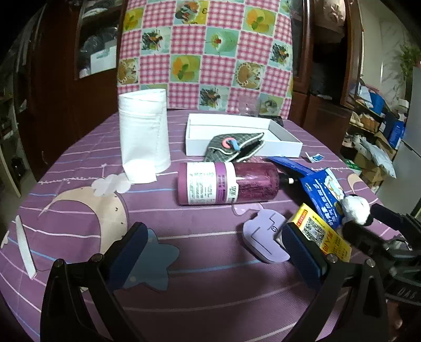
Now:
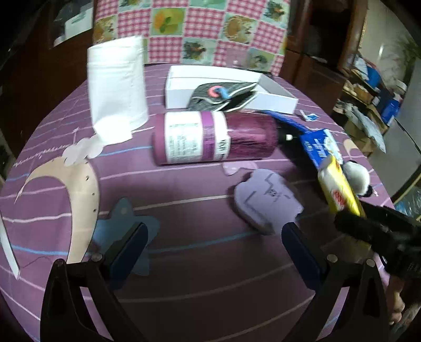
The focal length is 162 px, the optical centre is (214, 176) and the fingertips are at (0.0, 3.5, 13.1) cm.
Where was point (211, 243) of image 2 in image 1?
[222, 268]
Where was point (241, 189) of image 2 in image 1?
[248, 226]
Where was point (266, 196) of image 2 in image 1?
[268, 231]
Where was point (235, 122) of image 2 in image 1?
[243, 171]
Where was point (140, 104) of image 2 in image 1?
[164, 151]
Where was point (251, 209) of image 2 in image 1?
[256, 242]
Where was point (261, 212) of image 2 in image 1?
[264, 244]
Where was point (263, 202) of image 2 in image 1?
[266, 236]
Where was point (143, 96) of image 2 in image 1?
[167, 144]
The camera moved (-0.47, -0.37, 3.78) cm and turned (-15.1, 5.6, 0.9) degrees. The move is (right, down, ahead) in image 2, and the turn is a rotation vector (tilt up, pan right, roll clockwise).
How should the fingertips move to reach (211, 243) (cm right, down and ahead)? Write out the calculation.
Match in image 1: (222, 268)
Lens distortion: too large to triangulate
Depth by eye ~ 13.1 cm
Right of the camera ~ -0.2 cm
Down from the camera ~ 5.8 cm
From the fingertips = (right, down, depth) - fingertips = (-0.2, 5.8, 13.1) - (0.0, 3.5, 13.1) = (-0.2, 2.3, 0.0) cm
Between the fingers? no
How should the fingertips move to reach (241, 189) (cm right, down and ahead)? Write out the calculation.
Match in image 1: (248, 226)
Lens distortion: too large to triangulate
Depth by eye ~ 14.9 cm
Right of the camera = (x - centre x) * depth / focal length = (241 - 214) * 14.9 / 162 = 2.5 cm
Down from the camera = (y - centre y) * depth / focal length = (189 - 176) * 14.9 / 162 = 1.2 cm
From the fingertips = (right, down, depth) - fingertips = (2.5, 1.2, 14.9) - (0.0, 3.5, 13.1) = (2.5, -2.3, 1.8) cm
Between the fingers? no
